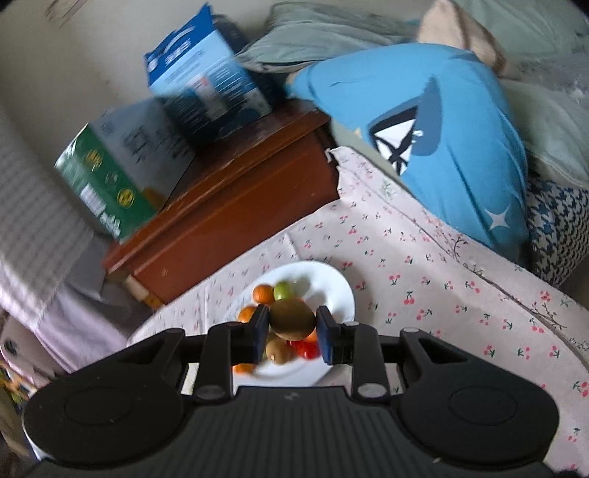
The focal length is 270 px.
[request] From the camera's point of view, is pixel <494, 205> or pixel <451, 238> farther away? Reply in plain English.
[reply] That would be pixel <451, 238>.
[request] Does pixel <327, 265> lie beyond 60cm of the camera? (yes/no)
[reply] No
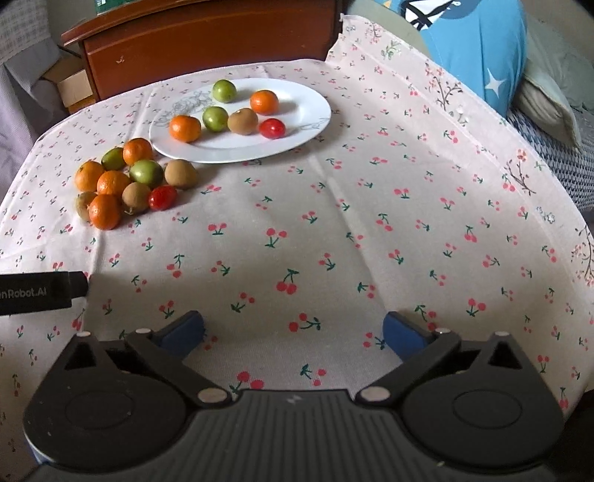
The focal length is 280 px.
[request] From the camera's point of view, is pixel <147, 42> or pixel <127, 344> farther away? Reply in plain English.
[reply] That would be pixel <147, 42>.
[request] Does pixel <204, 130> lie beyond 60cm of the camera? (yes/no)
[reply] No
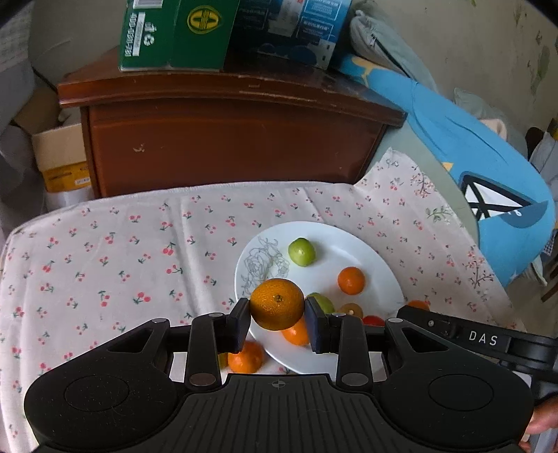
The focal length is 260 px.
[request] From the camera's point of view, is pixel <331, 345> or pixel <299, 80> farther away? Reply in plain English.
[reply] That would be pixel <299, 80>.
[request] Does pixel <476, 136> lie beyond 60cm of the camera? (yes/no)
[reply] No
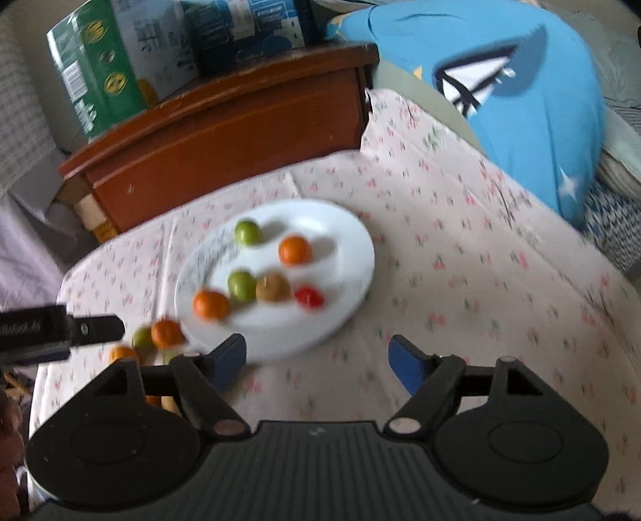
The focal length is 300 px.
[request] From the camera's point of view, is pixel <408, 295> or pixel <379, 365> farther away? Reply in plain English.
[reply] That would be pixel <408, 295>.
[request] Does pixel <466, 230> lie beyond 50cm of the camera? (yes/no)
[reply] No
